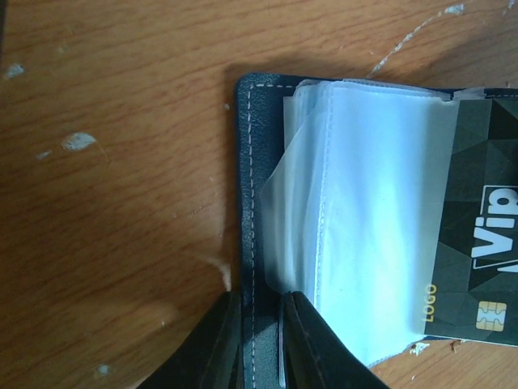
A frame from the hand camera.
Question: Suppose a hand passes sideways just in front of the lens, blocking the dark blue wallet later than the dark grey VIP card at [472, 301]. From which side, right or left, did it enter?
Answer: Right.

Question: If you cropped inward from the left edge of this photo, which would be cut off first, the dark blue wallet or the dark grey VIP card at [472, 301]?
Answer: The dark blue wallet.

